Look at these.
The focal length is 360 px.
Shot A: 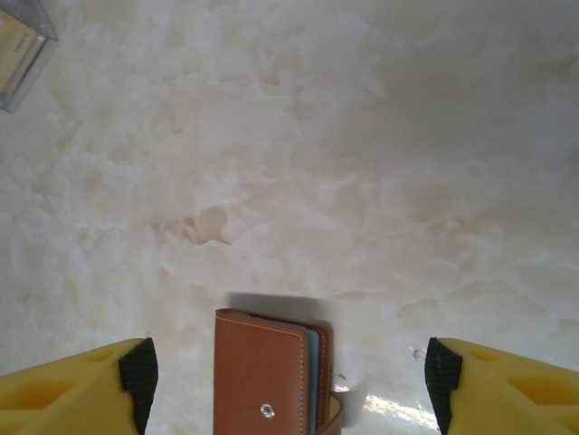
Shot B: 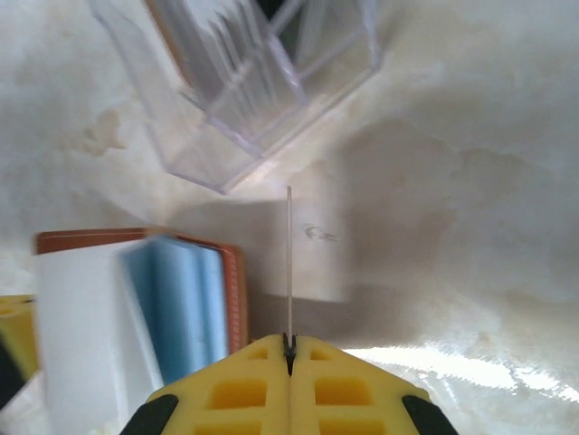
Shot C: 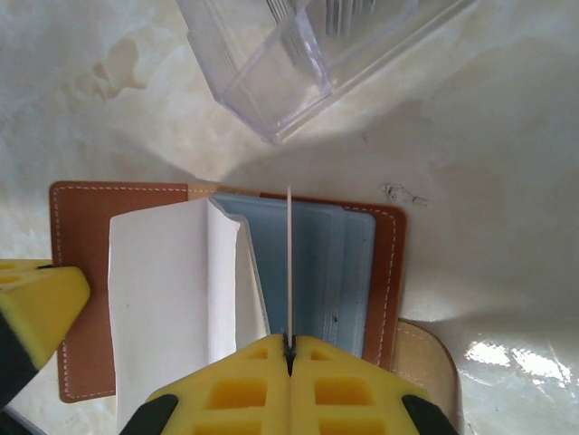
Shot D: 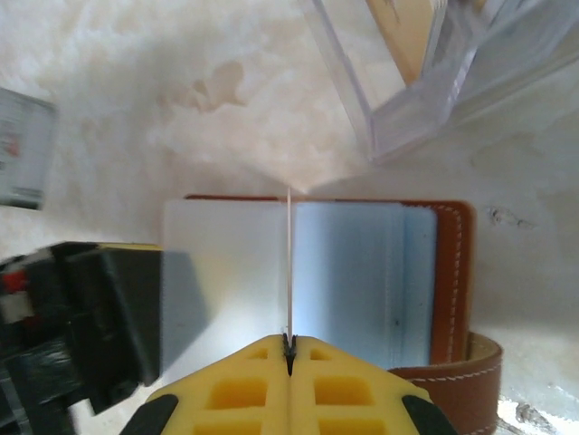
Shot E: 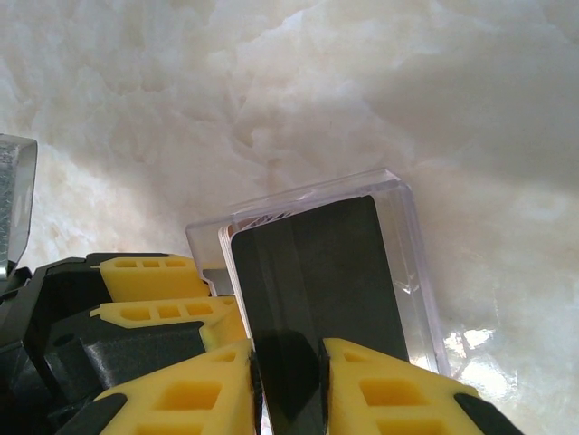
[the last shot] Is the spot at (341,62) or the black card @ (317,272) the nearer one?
the black card @ (317,272)
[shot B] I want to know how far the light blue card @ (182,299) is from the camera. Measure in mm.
approximately 147 mm
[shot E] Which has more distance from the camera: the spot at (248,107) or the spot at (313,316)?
the spot at (248,107)
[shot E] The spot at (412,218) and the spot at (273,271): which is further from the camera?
the spot at (412,218)
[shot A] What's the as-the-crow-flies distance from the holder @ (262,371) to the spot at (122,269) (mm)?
approximately 161 mm
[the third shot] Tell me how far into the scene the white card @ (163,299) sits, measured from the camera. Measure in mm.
approximately 140 mm
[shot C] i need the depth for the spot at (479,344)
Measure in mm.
approximately 114 mm
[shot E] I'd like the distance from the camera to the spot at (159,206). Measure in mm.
approximately 227 mm
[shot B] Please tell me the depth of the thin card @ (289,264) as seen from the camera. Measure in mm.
approximately 161 mm
